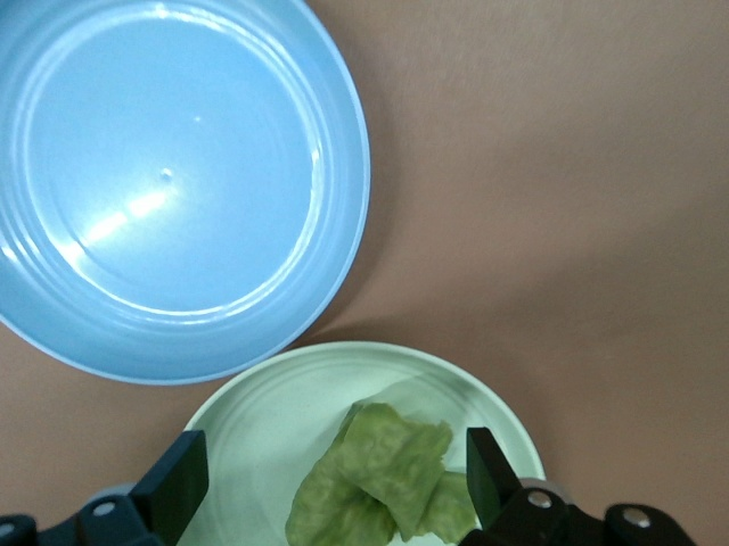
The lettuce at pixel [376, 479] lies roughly 5.4 cm from the fingertips.
